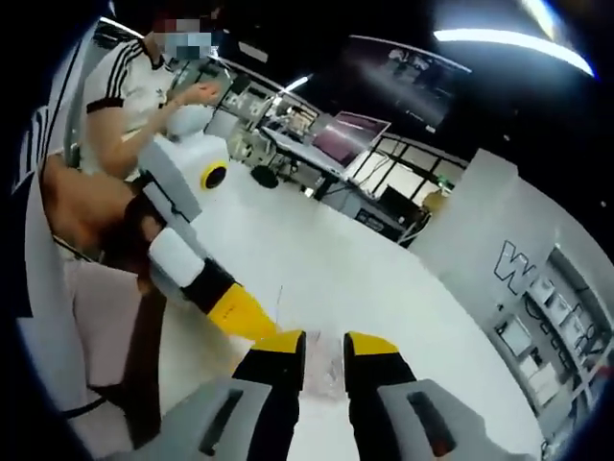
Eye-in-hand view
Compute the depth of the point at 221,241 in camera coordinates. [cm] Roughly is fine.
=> 23 centimetres
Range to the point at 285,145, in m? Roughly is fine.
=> 0.52 metres
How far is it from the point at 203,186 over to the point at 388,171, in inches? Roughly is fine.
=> 189 inches
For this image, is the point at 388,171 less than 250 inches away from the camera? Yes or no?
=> Yes
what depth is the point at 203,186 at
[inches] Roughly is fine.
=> 5 inches
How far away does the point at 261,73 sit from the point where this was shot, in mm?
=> 3928 millimetres
